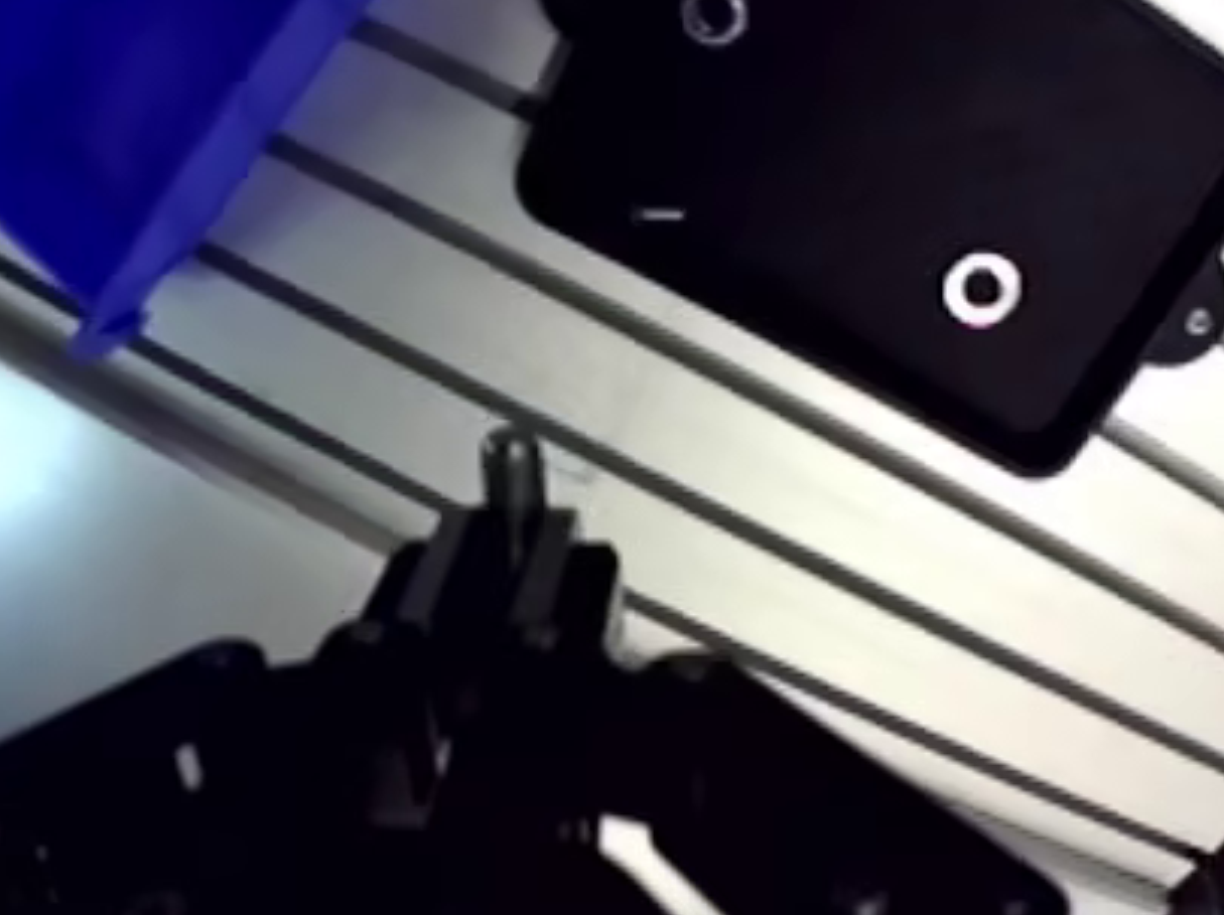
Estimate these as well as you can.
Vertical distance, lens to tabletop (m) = 0.344
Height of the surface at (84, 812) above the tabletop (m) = 0.274
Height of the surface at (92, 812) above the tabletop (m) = 0.274
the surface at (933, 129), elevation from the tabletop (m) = 0.000
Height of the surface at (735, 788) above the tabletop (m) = 0.261
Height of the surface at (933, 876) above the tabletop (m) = 0.276
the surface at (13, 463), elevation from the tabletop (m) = 0.000
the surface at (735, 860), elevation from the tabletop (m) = 0.264
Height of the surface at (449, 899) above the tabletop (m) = 0.284
